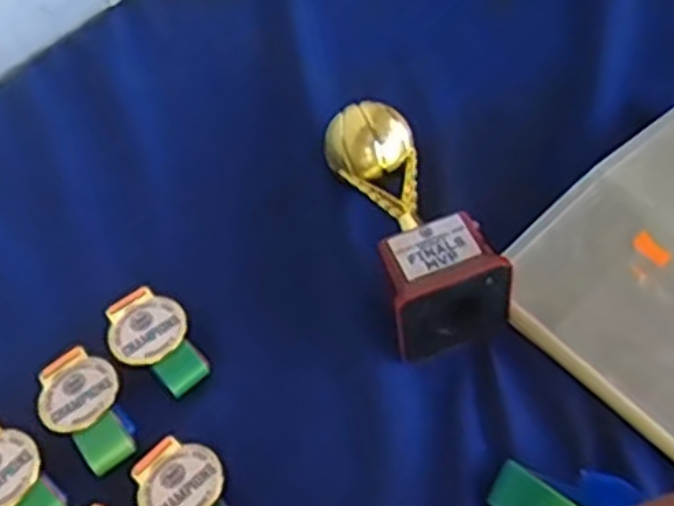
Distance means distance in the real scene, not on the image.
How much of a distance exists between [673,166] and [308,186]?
0.249 meters

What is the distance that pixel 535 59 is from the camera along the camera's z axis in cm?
66.4

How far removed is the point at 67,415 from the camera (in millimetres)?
536

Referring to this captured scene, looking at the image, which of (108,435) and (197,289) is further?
(197,289)

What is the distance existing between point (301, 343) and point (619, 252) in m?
0.210

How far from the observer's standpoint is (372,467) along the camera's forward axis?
0.520 m

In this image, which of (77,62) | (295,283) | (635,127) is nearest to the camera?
(295,283)

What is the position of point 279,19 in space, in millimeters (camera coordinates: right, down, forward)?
(-48, -193, 720)

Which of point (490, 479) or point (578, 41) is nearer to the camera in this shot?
point (490, 479)

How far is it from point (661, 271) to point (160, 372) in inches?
12.46

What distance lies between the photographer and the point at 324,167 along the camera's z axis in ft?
2.042

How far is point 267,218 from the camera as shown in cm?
61.6

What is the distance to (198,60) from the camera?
71.1cm

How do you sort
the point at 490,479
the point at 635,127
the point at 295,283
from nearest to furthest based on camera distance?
the point at 490,479
the point at 295,283
the point at 635,127

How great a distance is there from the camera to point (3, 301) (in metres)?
0.597

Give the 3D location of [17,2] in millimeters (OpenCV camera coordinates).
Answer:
(-249, -195, 682)

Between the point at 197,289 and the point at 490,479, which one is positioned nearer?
the point at 490,479

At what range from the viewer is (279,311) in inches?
22.75

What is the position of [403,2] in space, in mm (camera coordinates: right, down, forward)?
(54, -203, 702)

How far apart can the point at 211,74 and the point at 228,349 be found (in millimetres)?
247

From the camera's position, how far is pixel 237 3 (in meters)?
0.740

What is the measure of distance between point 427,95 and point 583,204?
0.166 meters

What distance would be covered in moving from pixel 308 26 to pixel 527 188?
8.61 inches
